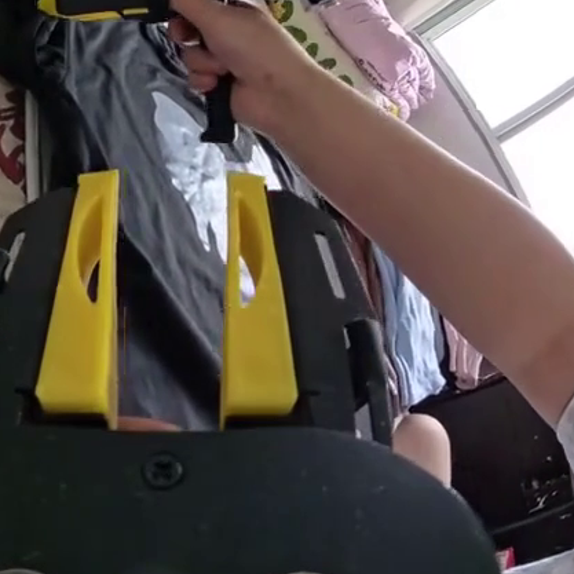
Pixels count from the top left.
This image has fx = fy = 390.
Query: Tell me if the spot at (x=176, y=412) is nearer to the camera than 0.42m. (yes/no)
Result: yes
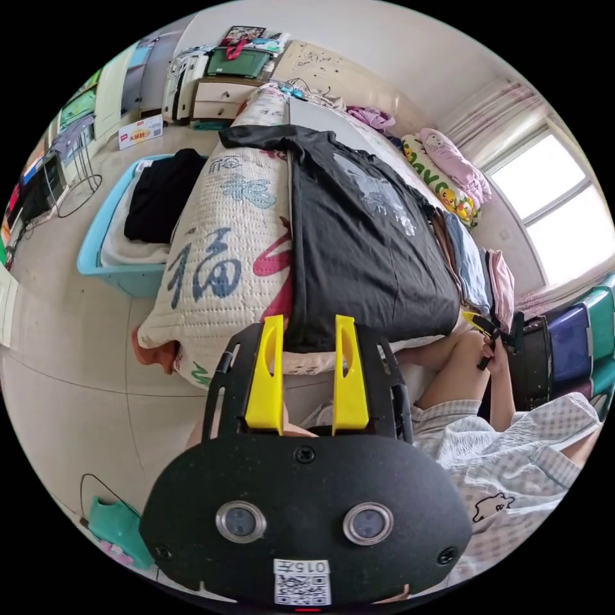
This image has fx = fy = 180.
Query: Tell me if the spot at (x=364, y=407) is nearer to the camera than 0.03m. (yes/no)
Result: no
